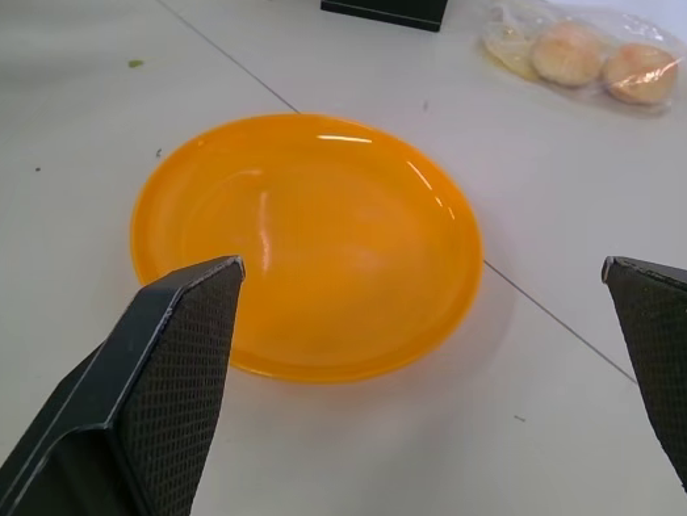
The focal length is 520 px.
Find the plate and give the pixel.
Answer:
(309, 239)

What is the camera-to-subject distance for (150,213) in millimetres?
289

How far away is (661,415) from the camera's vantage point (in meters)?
0.083

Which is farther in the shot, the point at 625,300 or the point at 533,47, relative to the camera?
the point at 533,47

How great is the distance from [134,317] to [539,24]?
22.20 inches

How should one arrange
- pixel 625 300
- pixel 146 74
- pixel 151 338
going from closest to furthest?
pixel 151 338 < pixel 625 300 < pixel 146 74

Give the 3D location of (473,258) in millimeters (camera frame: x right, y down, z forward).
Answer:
(78, 0, 309)

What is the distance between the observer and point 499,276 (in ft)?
1.064

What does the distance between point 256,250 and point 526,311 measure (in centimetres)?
16.3

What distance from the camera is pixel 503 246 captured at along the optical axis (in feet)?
1.129

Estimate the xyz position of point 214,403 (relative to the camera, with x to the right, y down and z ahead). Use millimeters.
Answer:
(-21, 24, 86)

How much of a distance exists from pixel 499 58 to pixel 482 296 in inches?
12.29

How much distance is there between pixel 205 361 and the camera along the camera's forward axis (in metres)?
0.082

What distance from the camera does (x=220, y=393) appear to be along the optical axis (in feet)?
0.294

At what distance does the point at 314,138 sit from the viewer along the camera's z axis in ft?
1.177

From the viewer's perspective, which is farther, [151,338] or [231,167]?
[231,167]

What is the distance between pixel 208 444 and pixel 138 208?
0.228 metres

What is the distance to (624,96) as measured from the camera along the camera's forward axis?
49.8cm
